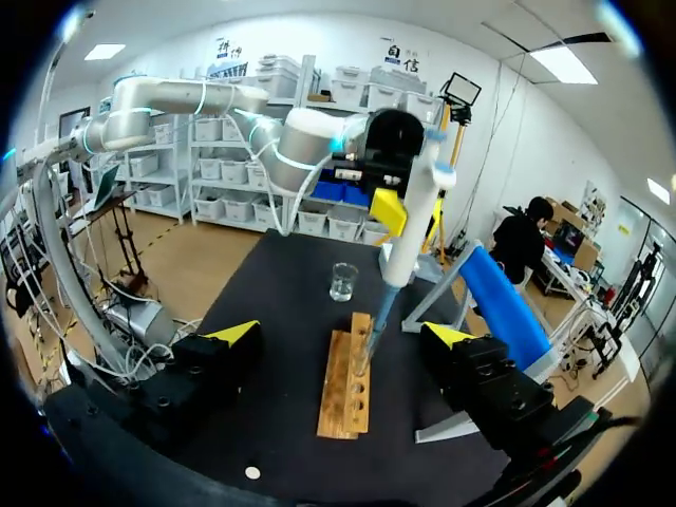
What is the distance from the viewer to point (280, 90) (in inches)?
60.74

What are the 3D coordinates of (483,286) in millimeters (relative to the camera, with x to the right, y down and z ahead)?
(240, 68, 322)

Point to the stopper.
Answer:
(252, 474)

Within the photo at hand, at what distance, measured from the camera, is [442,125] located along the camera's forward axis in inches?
57.35

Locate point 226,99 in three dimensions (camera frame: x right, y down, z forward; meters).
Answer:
(-0.330, -0.419, 0.470)

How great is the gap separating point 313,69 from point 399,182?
1.84 metres

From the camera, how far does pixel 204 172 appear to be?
195.9 centimetres

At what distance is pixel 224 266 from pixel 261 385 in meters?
1.63

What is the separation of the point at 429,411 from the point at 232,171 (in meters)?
2.21

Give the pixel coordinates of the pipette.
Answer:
(407,227)

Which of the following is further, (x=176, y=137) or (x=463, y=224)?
(x=463, y=224)

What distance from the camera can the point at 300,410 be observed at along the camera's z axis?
30.9 centimetres

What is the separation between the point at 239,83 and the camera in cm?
145.6

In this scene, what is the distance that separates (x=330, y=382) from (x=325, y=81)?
2.46m

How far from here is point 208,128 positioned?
1.65 metres

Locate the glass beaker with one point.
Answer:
(342, 281)

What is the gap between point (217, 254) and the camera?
1845mm

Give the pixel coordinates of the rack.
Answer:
[346,380]

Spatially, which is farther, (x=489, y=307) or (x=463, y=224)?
(x=463, y=224)

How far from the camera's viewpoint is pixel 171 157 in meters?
2.26

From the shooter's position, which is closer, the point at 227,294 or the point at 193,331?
the point at 227,294
